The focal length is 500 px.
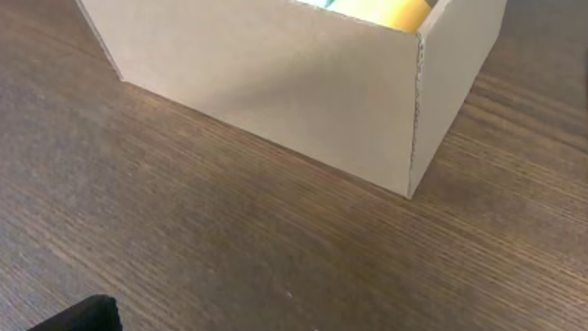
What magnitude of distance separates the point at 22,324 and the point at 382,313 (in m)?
0.156

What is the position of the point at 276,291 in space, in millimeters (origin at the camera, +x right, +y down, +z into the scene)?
(-7, 55, 225)

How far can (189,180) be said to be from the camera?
26.8 centimetres

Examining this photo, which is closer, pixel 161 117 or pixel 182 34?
pixel 182 34

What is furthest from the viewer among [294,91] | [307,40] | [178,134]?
[178,134]

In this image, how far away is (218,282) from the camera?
232 mm

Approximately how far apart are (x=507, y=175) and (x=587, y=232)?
45mm

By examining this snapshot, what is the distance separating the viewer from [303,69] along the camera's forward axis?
0.220 metres

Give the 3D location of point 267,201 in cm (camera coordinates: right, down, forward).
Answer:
(-1.2, 1.8, 25.3)

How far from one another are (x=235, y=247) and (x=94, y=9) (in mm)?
149

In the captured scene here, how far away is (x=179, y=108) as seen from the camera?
0.300 m

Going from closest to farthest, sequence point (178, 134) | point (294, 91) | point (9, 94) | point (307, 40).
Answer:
point (307, 40) < point (294, 91) < point (178, 134) < point (9, 94)

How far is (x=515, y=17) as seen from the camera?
1.009ft

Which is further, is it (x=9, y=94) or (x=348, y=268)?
(x=9, y=94)

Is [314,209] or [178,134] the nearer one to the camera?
[314,209]

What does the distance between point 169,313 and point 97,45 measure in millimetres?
201

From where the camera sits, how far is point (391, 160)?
0.231 metres

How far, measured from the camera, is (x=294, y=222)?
0.800 ft

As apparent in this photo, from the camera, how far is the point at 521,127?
25.6cm

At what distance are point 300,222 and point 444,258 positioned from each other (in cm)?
7.0

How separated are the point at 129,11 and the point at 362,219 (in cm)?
15.6

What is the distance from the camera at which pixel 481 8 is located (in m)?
0.227

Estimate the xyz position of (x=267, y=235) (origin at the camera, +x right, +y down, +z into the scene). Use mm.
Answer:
(-12, 33, 242)
